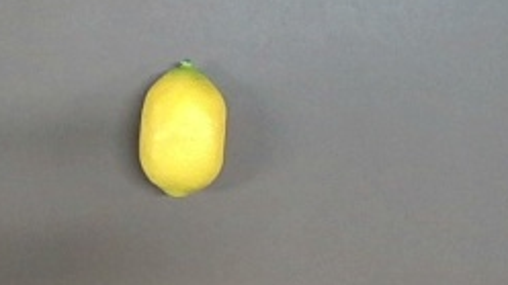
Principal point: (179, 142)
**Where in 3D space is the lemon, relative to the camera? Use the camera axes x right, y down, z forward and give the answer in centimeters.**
(0.3, -0.7, 52.4)

